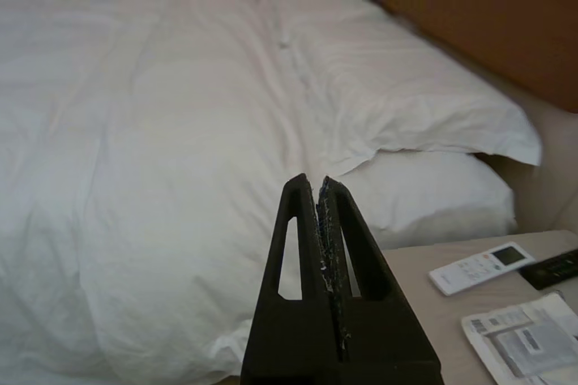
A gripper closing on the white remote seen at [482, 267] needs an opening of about 4.9 centimeters.
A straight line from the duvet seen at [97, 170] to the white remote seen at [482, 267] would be 66.8 centimeters long.
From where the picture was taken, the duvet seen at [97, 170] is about 61.2 centimeters away.
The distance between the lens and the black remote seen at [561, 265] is 62.6 centimeters.
